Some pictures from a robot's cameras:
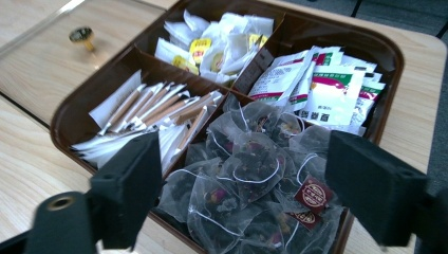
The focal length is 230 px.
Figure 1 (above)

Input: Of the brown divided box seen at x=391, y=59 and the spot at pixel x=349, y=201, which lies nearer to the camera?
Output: spot at pixel x=349, y=201
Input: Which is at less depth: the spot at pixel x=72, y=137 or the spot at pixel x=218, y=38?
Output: spot at pixel x=72, y=137
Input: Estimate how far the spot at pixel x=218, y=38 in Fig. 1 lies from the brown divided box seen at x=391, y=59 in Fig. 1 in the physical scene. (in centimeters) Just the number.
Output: 17.7
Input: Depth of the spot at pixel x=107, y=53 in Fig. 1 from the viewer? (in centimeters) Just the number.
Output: 33.8
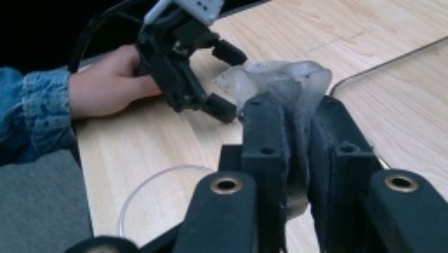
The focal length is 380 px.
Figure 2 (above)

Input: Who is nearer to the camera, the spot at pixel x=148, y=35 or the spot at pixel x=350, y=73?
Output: spot at pixel x=148, y=35
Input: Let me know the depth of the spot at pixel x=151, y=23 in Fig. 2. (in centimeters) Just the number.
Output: 37.2
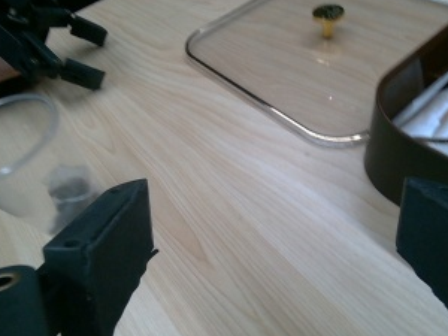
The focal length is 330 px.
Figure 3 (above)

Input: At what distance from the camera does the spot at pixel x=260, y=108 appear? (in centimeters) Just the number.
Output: 29.8
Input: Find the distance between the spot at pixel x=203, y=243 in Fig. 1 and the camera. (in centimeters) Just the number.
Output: 14.8
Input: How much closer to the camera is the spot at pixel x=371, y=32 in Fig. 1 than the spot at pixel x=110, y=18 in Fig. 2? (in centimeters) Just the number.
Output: 16.5
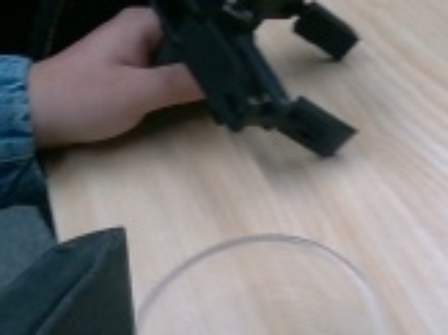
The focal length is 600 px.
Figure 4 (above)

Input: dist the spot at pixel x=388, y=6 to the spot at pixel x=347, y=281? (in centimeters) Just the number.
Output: 32.1
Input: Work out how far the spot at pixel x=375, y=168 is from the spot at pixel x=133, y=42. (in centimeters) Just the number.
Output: 15.6
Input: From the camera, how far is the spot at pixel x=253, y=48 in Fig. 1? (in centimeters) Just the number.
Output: 23.9
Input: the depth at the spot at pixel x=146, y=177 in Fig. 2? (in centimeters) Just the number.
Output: 37.9
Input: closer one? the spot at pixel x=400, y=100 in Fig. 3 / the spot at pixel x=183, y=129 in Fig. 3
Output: spot at pixel x=400, y=100 in Fig. 3
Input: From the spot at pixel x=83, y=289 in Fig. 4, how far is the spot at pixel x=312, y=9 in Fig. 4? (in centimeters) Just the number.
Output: 33.4
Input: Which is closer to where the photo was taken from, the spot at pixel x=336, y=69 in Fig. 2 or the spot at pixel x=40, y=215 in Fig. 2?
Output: spot at pixel x=336, y=69 in Fig. 2
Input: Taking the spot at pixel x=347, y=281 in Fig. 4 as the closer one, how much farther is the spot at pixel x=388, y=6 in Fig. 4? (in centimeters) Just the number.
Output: 26.9
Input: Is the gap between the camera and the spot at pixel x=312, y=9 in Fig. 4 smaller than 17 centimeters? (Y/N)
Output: N.
